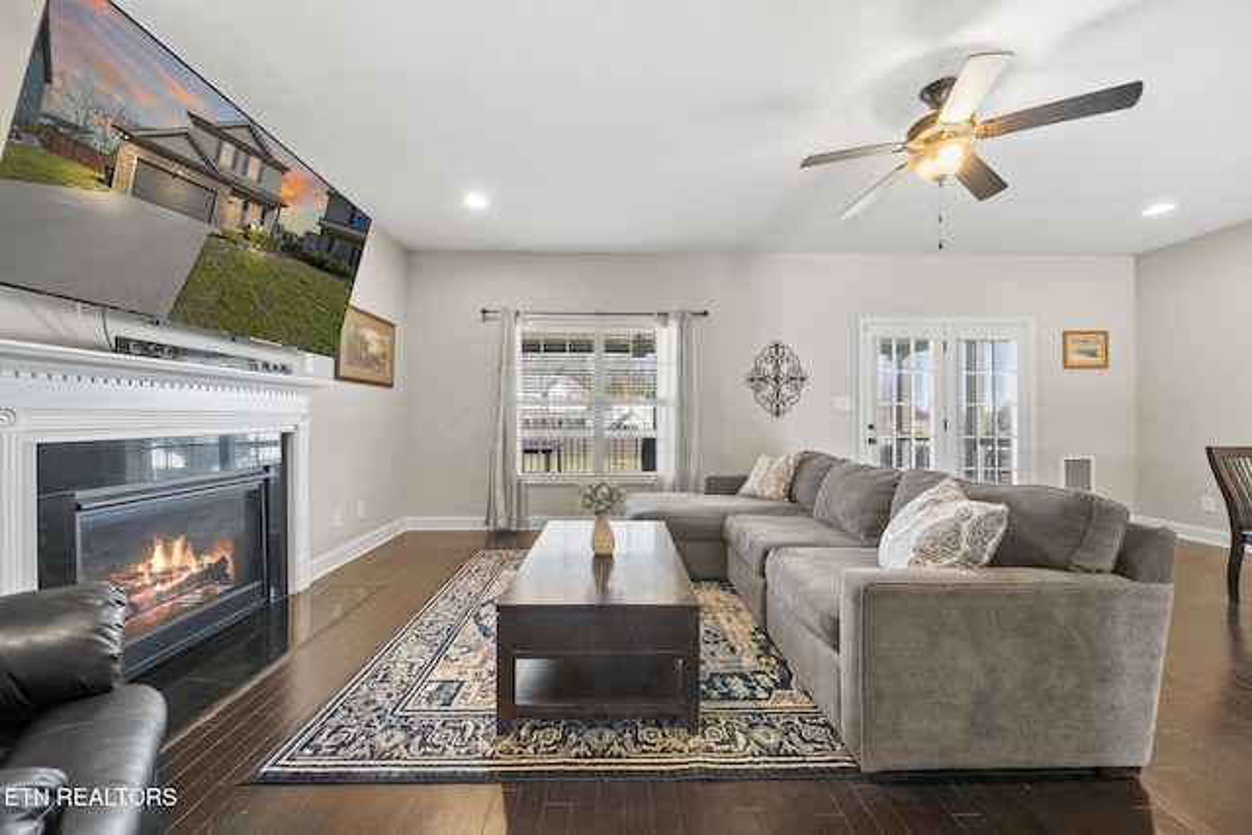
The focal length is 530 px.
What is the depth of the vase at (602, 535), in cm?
251.8
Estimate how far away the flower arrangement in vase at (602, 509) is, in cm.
252.2
